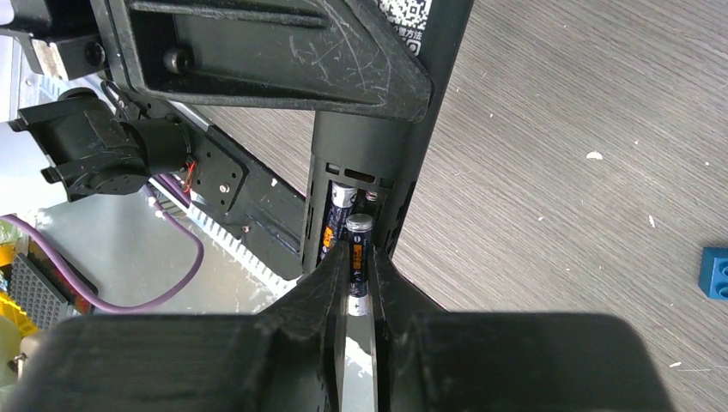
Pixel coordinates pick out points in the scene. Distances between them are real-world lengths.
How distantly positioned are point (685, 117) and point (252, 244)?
1.366ft

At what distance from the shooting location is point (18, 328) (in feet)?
2.443

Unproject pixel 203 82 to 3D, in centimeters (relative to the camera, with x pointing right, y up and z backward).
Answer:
(-4.7, 3.6, -10.7)

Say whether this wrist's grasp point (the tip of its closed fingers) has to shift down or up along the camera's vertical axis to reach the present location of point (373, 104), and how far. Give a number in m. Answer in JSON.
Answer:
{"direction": "up", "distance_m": 0.046}

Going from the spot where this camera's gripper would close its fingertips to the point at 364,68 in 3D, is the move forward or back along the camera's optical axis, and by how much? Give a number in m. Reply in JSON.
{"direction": "back", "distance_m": 0.048}

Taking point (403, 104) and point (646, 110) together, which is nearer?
point (403, 104)

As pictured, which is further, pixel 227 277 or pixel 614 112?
pixel 227 277

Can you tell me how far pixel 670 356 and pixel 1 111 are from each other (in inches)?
33.71

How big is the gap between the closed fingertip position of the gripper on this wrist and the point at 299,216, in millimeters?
267

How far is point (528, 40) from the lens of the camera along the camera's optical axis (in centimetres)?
27.6

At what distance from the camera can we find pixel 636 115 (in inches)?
10.35

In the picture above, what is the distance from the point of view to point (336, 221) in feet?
0.464

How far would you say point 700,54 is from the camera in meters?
0.241

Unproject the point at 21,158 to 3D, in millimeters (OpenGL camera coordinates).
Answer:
(-270, 38, -288)

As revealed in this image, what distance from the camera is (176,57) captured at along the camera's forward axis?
102 millimetres

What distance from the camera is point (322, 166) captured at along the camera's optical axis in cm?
13.2

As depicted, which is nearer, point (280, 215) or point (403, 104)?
point (403, 104)

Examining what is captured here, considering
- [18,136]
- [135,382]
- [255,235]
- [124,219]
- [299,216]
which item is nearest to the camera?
[135,382]

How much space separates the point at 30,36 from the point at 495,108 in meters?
0.283

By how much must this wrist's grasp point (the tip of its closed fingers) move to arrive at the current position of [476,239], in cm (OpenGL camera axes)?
(10.3, -1.3, -18.6)

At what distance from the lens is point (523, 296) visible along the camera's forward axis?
1.095ft

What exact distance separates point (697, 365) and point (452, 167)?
9.82 inches

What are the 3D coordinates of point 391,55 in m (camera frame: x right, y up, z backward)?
(0.007, 0.041, -0.099)

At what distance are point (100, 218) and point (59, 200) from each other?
0.886ft

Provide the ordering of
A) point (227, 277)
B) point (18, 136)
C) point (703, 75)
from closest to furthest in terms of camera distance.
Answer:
point (703, 75) < point (18, 136) < point (227, 277)

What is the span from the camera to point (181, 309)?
536 millimetres

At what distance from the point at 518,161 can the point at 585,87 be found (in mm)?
70
